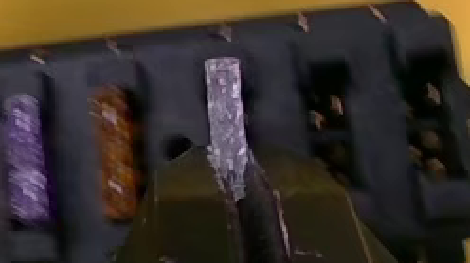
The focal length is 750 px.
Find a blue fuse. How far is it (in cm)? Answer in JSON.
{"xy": [21, 108], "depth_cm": 11.4}
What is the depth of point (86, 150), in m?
0.115
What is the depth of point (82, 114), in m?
0.116
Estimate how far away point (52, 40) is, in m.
0.146
